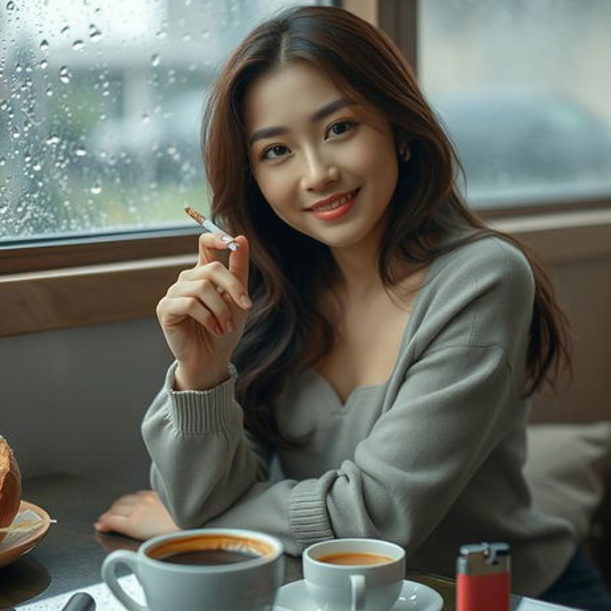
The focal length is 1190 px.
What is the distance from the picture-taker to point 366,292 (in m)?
1.49

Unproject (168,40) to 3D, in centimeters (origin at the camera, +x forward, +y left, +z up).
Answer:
(181, 21, 40)

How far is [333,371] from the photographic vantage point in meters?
1.47

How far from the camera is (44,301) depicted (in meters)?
1.52

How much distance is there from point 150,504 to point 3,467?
228 mm

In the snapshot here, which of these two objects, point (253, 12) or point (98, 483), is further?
point (253, 12)

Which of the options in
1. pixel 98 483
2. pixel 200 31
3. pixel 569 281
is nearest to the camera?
pixel 98 483

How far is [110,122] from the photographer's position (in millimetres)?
1732

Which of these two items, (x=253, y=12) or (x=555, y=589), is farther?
(x=253, y=12)

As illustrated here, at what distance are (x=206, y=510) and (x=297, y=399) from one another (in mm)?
213

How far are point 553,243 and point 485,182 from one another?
0.77ft

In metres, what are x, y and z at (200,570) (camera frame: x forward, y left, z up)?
(0.81, 0.07, -0.18)

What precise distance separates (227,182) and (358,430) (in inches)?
13.3

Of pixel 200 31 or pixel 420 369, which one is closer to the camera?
pixel 420 369

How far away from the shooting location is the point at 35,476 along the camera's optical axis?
1570mm

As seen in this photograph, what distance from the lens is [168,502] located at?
1.31 meters

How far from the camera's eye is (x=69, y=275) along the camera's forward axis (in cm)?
155

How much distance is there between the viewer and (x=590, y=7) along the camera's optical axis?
267cm

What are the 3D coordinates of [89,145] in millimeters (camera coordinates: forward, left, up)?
(1704, 307, 228)

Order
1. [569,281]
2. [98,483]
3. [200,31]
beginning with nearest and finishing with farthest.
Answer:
[98,483]
[200,31]
[569,281]

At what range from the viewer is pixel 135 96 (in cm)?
177

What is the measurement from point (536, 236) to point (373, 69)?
0.95 m

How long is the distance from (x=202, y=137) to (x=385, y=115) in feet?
0.77
